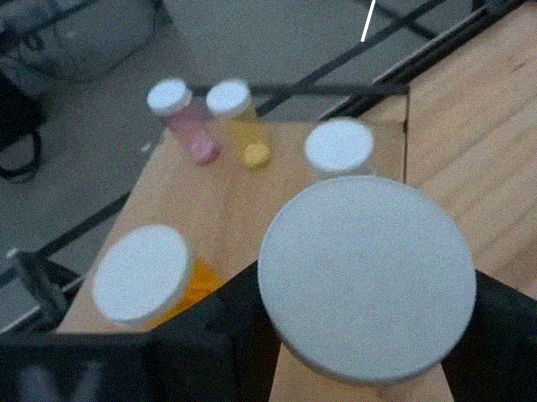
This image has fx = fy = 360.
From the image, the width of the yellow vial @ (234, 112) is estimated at 24 mm.
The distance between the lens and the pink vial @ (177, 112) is 230 mm.
